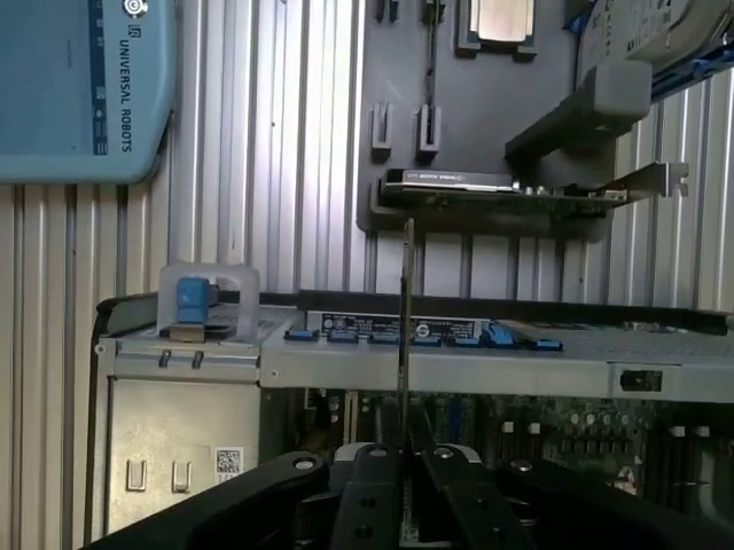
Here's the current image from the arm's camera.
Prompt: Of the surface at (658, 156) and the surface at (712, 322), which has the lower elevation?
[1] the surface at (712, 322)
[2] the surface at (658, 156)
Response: 2

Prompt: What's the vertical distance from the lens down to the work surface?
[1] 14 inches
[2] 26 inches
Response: 1

